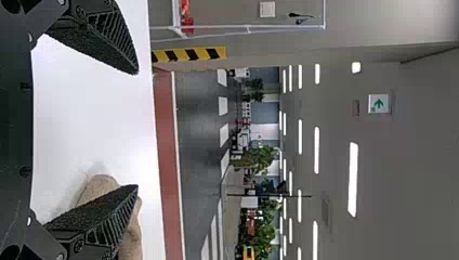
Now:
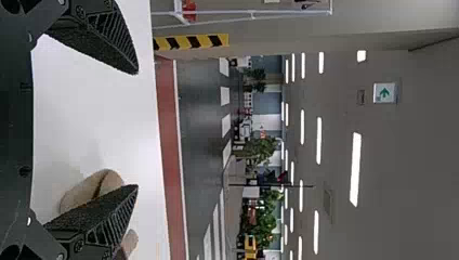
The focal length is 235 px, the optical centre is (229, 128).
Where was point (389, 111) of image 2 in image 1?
[384, 121]
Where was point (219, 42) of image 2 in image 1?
[216, 55]
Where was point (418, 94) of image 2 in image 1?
[411, 105]
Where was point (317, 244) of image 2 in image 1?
[317, 254]
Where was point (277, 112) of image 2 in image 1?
[275, 121]
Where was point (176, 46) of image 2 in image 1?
[175, 58]
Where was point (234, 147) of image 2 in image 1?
[232, 157]
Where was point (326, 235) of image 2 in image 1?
[325, 246]
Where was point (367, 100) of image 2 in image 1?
[362, 110]
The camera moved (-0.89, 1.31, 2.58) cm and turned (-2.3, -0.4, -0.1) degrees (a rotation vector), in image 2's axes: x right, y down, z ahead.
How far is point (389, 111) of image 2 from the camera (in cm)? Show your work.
Match in image 1: (384, 121)
Lens distortion: small
Corrected for the turn = (384, 121) rotated by (2.3, 0.4, 0.1) degrees = (387, 112)
Parallax in x = 387 - 389 = -2 px, too small to triangulate
Estimated depth ≈ 293.9 cm
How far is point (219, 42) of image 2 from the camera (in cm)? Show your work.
Match in image 1: (216, 55)
Lens distortion: small
Corrected for the turn = (216, 55) rotated by (2.3, 0.4, 0.1) degrees = (218, 45)
Parallax in y = 45 - 42 = 3 px, too small to triangulate
Estimated depth ≈ 200.5 cm
